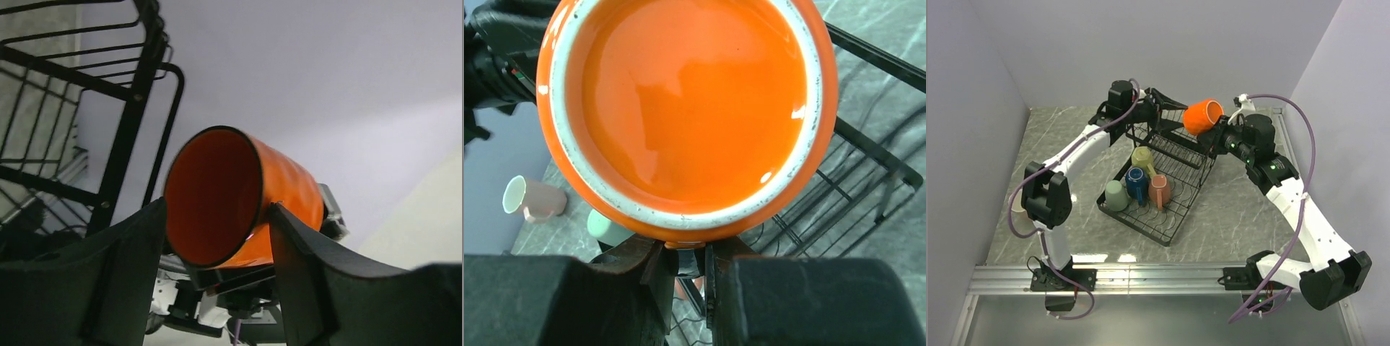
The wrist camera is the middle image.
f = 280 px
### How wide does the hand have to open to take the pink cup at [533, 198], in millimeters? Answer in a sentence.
The pink cup at [533, 198] measures 91 mm across.

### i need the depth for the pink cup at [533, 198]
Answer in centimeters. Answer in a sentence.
Measured from the camera, the pink cup at [533, 198] is 59.7 cm away.

